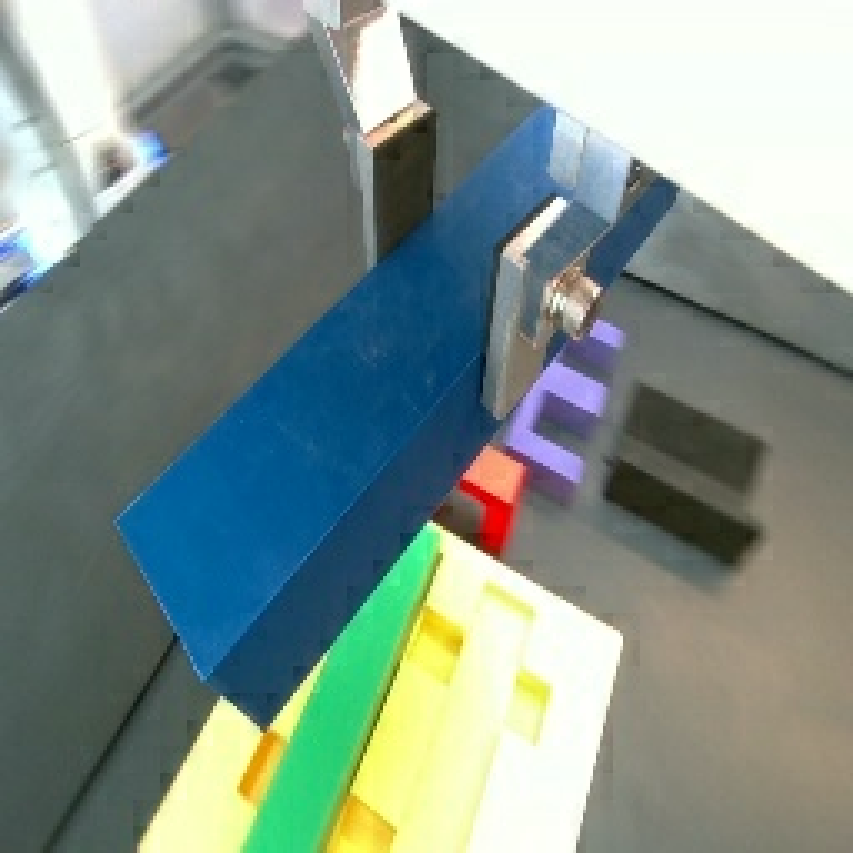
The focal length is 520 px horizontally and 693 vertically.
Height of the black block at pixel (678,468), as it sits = 0.048 metres
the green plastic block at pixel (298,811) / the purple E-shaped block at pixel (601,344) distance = 0.414 metres
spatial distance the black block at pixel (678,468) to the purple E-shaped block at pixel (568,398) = 0.112 metres
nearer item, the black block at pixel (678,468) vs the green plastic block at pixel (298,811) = the green plastic block
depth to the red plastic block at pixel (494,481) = 0.406 metres
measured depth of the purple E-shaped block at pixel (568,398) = 0.489 metres
